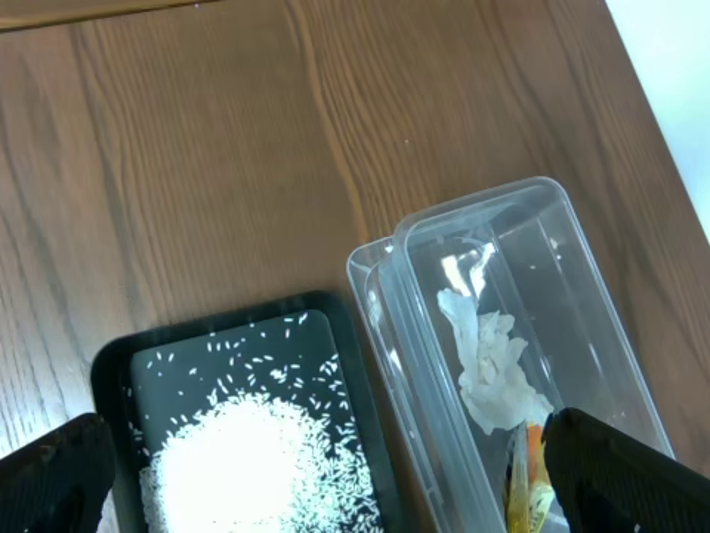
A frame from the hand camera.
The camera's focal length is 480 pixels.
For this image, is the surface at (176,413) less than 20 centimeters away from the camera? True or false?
False.
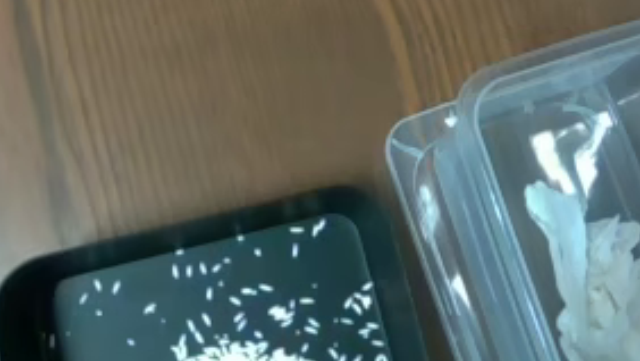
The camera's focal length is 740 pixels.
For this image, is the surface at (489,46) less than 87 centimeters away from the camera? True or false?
True.
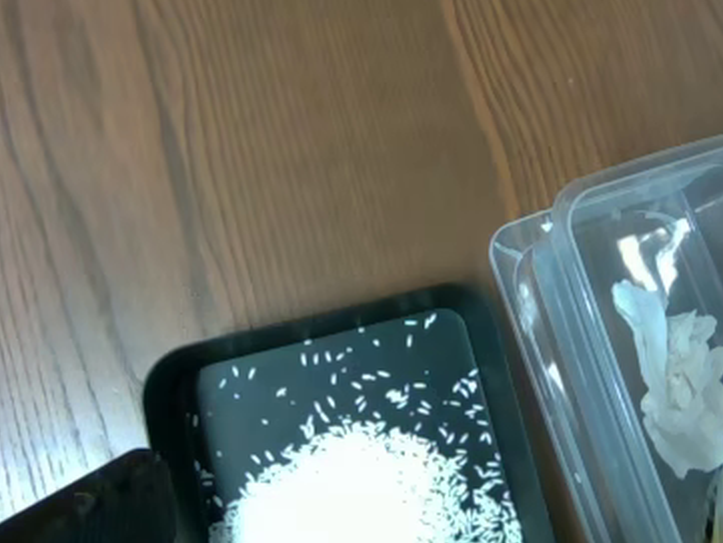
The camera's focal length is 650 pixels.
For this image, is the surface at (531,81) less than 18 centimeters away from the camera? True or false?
False.
